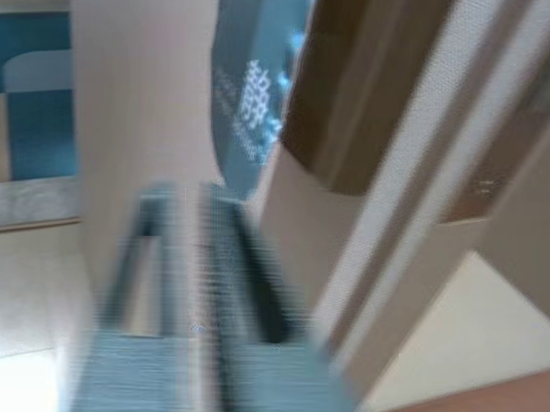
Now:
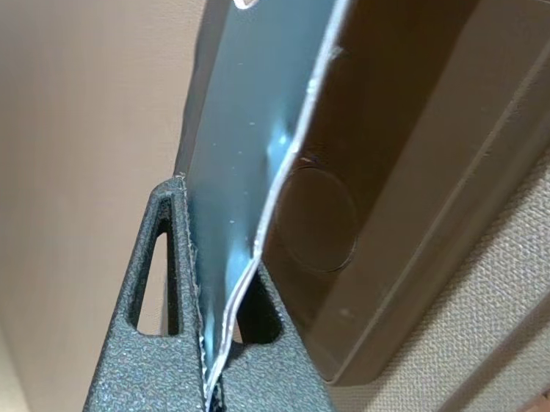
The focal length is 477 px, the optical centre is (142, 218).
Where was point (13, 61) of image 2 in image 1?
[117, 17]
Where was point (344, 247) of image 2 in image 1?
[331, 87]
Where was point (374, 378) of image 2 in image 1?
[356, 194]
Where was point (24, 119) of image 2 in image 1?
[123, 67]
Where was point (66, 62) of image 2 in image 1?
[160, 8]
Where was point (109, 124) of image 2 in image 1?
[191, 52]
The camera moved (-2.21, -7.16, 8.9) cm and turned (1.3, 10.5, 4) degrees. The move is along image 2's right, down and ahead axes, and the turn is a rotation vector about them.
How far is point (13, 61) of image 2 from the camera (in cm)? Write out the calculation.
Same point in image 1: (117, 17)
Lens distortion: small
Without the rotation = (117, 17) rotated by (-1.3, -10.5, -4) degrees = (14, 29)
Parallax in y = 29 − 61 = -32 px
Pixels from centre = 29 − 218 = -189 px
Depth = (focal length × move down − pixels from centre × move ahead) ÷ parallax = (477 × (-7.16) − (-189) × 8.9) ÷ (-32) = (-3415.32 − (-1682.1)) ÷ (-32) = -1733.22 ÷ (-32) = 54.2 cm
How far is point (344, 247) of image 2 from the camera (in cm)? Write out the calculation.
Same point in image 1: (331, 87)
Lens distortion: small
Without the rotation = (331, 87) rotated by (-1.3, -10.5, -4) degrees = (226, 96)
Parallax in y = 96 − 247 = -151 px
Pixels from centre = 96 − 218 = -122 px
Depth = (focal length × move down − pixels from centre × move ahead) ÷ parallax = (477 × (-7.16) − (-122) × 8.9) ÷ (-151) = (-3415.32 − (-1085.8)) ÷ (-151) = -2329.52 ÷ (-151) = 15.4 cm
